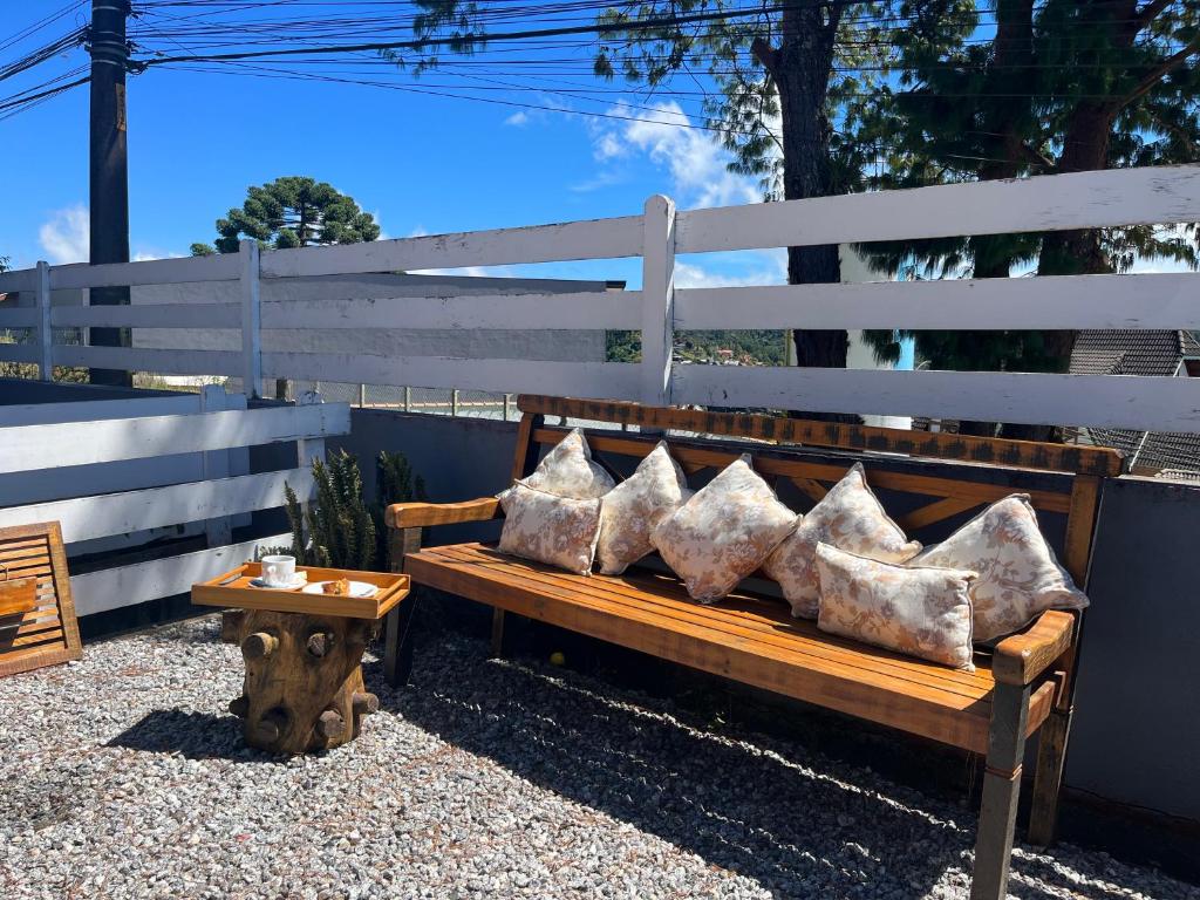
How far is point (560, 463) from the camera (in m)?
3.385
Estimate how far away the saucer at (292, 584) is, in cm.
274.0
